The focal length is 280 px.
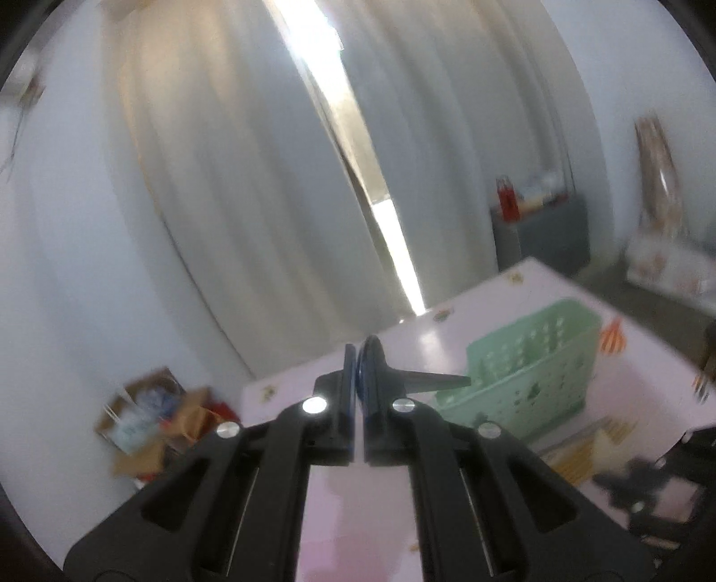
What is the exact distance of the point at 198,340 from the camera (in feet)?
3.165

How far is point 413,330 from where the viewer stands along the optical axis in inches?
21.78

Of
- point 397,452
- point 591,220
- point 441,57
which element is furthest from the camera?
point 591,220

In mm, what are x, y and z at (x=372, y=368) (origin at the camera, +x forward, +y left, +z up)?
(107, -5, -34)

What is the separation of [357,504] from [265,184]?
1.096m

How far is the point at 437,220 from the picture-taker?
115.1 cm

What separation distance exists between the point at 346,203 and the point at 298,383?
736mm

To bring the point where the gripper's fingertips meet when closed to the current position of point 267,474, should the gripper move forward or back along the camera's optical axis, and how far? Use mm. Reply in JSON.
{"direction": "back", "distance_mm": 80}

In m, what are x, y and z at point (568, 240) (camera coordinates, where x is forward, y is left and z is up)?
(1.033, -1.008, 0.214)

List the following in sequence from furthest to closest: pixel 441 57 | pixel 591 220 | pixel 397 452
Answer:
pixel 591 220, pixel 441 57, pixel 397 452

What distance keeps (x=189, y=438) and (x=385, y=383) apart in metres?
0.970

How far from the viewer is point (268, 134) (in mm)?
939

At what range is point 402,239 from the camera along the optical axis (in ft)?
3.884

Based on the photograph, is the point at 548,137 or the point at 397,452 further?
the point at 548,137

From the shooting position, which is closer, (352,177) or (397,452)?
(397,452)

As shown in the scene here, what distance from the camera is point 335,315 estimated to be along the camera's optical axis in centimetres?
127.2

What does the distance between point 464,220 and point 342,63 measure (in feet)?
2.906

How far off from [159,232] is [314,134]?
0.759m

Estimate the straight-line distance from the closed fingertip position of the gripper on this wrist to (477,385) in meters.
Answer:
0.187

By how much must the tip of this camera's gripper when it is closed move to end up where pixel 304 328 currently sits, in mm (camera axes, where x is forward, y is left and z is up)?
(1106, 257, -167)

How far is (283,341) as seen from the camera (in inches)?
49.09

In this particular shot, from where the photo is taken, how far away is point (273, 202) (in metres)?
1.056

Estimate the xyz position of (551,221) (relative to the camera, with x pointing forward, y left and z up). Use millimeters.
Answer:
(983, -856, 281)

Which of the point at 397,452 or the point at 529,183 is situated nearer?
the point at 397,452

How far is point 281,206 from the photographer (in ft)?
3.492

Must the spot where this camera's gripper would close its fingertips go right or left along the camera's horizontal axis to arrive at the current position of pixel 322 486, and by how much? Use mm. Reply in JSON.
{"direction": "left", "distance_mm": 50}

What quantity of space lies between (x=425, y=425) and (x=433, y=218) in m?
1.167
